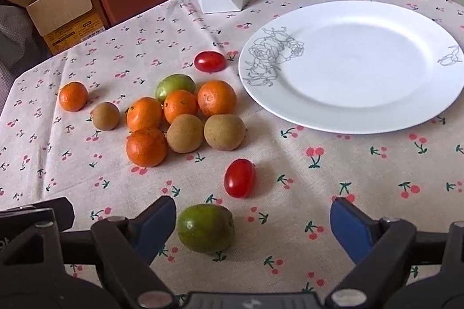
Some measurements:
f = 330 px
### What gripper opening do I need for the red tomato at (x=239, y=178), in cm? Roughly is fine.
2

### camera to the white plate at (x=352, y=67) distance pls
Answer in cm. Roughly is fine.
28

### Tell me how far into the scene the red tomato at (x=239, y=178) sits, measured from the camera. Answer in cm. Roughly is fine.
20

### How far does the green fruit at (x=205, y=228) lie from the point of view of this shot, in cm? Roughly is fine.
17

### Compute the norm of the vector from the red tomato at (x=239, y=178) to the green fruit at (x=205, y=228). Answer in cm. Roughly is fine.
4

